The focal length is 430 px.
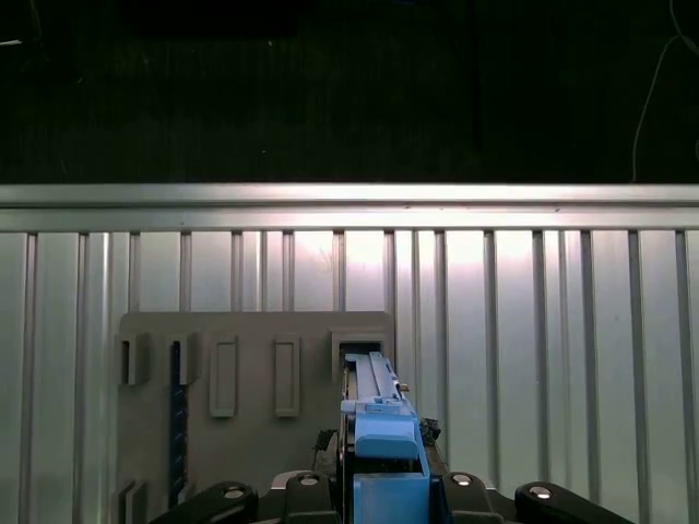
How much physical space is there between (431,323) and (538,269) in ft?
0.318

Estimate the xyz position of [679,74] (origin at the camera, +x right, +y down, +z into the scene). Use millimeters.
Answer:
(934, -544, 1210)

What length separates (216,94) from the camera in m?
1.133

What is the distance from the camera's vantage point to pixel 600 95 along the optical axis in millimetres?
1189

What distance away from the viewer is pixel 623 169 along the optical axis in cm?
117.3

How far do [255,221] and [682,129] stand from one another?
1367 mm

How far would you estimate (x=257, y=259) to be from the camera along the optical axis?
0.336m

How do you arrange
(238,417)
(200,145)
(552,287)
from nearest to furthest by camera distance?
(238,417) → (552,287) → (200,145)

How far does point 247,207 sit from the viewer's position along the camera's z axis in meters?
0.338

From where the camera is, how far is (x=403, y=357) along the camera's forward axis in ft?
1.100

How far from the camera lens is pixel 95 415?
32.4 cm

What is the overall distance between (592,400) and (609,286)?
0.300ft

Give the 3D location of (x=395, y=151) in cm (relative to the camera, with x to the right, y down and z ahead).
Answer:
(12.2, -30.5, 113.9)

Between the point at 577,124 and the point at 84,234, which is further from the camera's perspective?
the point at 577,124

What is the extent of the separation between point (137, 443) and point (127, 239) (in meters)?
0.154

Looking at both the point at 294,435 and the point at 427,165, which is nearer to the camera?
the point at 294,435

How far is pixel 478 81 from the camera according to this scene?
1167 millimetres

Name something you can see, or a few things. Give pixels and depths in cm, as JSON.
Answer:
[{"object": "disk", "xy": [377, 431], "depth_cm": 12.4}]
